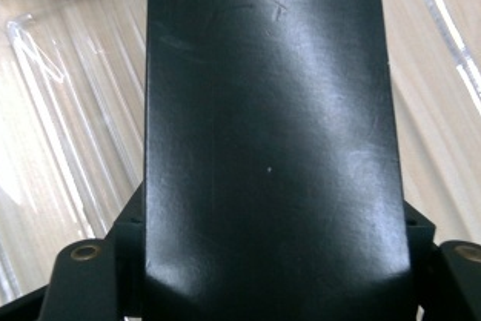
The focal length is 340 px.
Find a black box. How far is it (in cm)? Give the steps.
Position in the image: (266, 142)
Edge pixels: (146, 172), (400, 172)
Apparent size = 400 - 146 = 254 px
Real size ~ 5.3 cm
Depth = focal length * real size / apparent size = 340 * 5.3 / 254 = 7.1 cm
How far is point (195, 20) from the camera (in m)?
0.07
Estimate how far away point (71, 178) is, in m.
0.17
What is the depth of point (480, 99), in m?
0.20
